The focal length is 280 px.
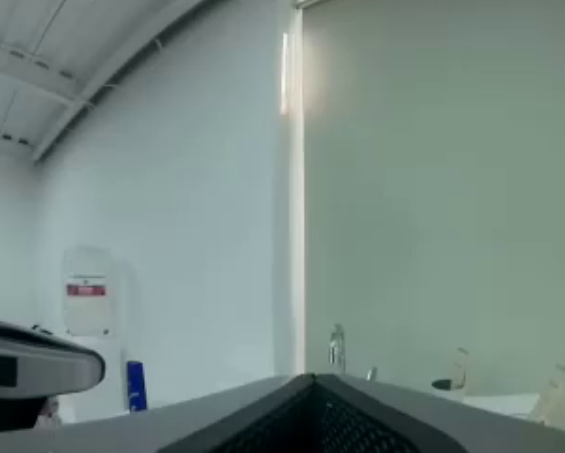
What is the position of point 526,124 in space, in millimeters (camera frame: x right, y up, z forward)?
(725, 317, 646)

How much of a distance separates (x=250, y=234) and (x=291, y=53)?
80.4cm

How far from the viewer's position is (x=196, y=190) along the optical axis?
45.15 inches

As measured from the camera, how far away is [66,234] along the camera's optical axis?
200.3 centimetres

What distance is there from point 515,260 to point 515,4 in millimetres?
952

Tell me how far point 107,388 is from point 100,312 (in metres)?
0.360

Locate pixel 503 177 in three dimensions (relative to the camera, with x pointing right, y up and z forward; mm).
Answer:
(636, 147, 671)

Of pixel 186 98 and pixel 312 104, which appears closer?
pixel 312 104

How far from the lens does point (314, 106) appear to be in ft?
3.528

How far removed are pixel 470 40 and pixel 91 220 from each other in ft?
7.292

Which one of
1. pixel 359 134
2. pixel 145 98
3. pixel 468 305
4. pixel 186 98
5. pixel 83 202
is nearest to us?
pixel 468 305

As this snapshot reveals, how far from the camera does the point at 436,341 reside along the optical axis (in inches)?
27.87

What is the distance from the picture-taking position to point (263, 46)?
1.093 m

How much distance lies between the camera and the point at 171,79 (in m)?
1.450

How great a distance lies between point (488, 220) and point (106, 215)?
1.886 meters

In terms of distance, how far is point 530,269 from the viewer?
59.7cm

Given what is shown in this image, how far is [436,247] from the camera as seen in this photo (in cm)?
75.4

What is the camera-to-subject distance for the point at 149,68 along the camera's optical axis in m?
1.662

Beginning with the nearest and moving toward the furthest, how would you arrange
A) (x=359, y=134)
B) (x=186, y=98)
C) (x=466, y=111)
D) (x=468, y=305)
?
(x=468, y=305) < (x=466, y=111) < (x=359, y=134) < (x=186, y=98)

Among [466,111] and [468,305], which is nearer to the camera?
[468,305]

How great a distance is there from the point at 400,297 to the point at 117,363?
1321 mm

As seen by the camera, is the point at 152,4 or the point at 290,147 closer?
the point at 290,147

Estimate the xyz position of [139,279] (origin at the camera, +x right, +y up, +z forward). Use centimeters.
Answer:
(-67.8, -24.3, 129.2)
